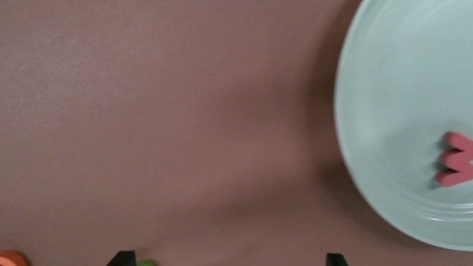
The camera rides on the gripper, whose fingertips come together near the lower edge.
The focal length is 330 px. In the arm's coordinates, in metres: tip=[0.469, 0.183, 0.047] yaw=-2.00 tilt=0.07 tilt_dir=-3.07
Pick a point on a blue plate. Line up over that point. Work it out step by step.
Blue plate: pixel (431, 66)
Going straight down, the gripper lands at: (235, 217)
Offset right in the picture: about 0.123 m
Offset up in the picture: about 0.096 m
Picture right, in the arm's axes = (cos(yaw), sin(yaw)) = (cos(-2.00), sin(-2.00)) = (-0.416, -0.909)
Picture up, in the arm's axes = (-sin(yaw), cos(yaw)) = (0.909, -0.416)
Move = offset right * picture right + offset up * picture up = 0.123 * (-0.416, -0.909) + 0.096 * (0.909, -0.416) = (0.036, -0.152) m
New position = tip + move = (0.469, 0.183) + (0.036, -0.152) = (0.505, 0.031) m
Distance to move = sqrt(0.036^2 + (-0.152)^2) = 0.156 m
Lined up already (within 0.02 m)? 0.156 >= 0.02, so no
